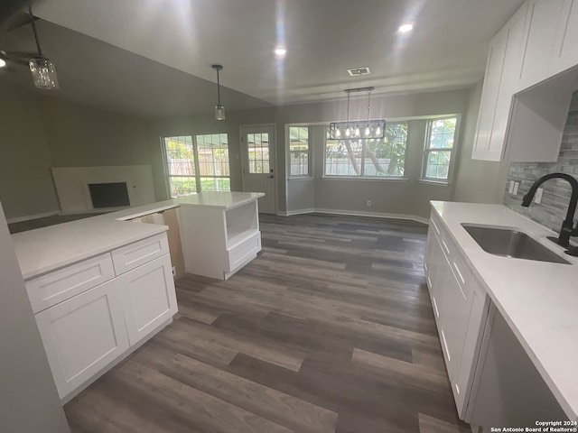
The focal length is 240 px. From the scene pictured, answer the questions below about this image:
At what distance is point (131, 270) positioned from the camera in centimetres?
166

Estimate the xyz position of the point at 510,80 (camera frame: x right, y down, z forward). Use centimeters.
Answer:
(153, -94, 165)

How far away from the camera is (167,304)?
200cm

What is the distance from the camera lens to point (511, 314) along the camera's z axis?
802mm

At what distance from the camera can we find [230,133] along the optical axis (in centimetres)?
577

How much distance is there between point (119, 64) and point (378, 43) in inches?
128

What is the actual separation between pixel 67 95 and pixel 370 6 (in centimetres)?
624

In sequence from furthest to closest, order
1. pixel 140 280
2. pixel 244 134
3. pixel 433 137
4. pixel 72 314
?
pixel 244 134 → pixel 433 137 → pixel 140 280 → pixel 72 314

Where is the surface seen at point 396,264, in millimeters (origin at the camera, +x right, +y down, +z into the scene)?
(1392, 623, 3088)

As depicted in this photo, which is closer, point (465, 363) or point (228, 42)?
point (465, 363)

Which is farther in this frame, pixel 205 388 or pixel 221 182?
pixel 221 182

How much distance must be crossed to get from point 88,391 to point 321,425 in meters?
1.44

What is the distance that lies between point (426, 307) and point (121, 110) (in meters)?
7.49

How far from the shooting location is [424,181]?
4738 millimetres

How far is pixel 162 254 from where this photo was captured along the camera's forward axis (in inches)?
74.6

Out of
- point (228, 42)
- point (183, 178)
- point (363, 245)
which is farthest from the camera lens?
point (183, 178)

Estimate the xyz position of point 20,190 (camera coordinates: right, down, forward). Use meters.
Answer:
(-5.77, -0.55, 5.14)

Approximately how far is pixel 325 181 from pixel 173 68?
3.68m

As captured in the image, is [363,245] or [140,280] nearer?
[140,280]

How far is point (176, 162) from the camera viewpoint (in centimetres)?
684

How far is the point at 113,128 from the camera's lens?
6.34m

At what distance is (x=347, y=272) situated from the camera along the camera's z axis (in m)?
2.91

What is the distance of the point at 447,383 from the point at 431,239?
1370mm
